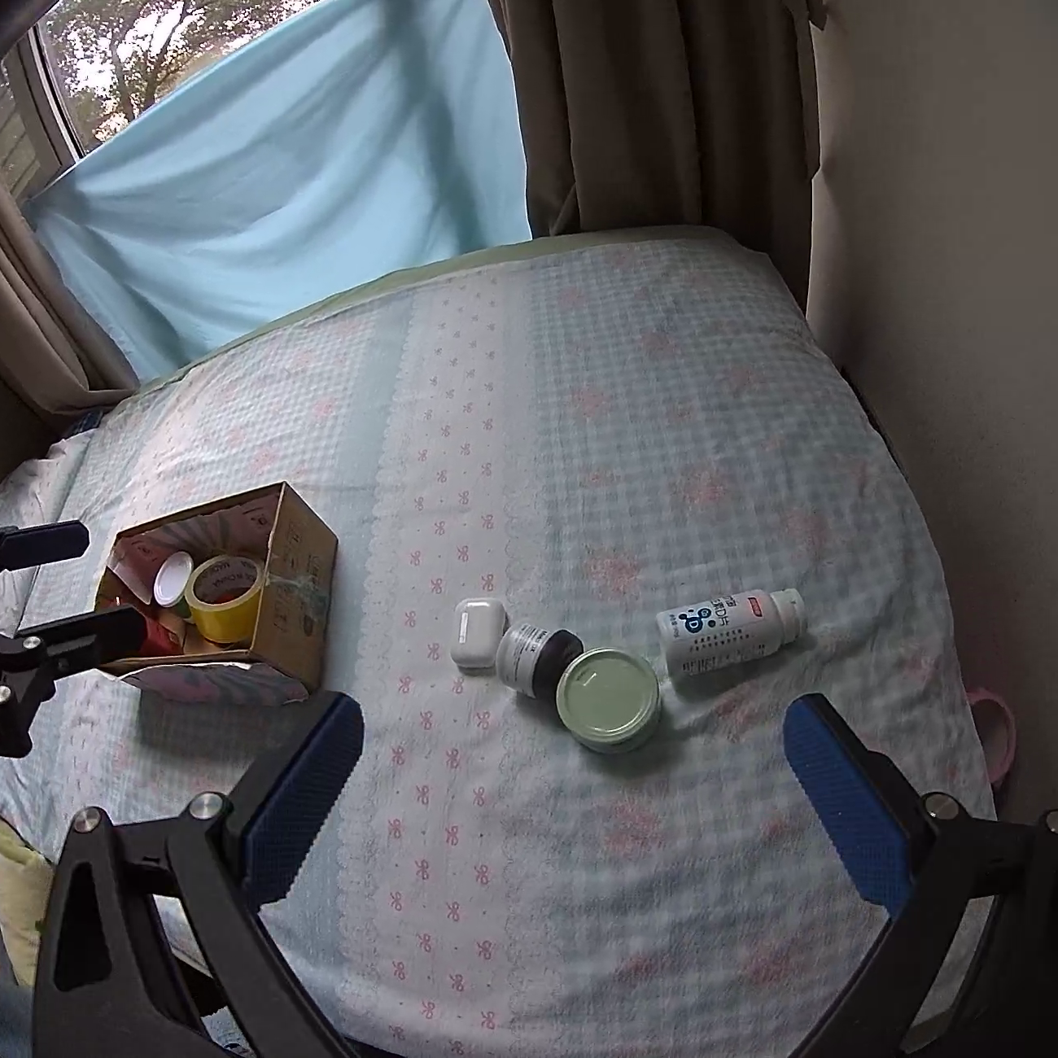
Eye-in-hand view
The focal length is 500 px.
- For the green-lidded jar at (x=608, y=697) and the cardboard box, which is farther from the camera?
- The cardboard box.
- how far is it the white bottle at (x=727, y=631) to the green-lidded jar at (x=608, y=697)
- 0.092 metres.
- With the gripper opened to 0.1 metres, will the white bottle fit between the fingers? Reply YES or NO.
- YES.
- Tell me which of the small black-capped jar at (x=533, y=653) and the bed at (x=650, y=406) sits nearer to the lens.
- The small black-capped jar.
- Need depth of the white-lidded jar at (x=172, y=576) from the camera.
- 0.436 metres.
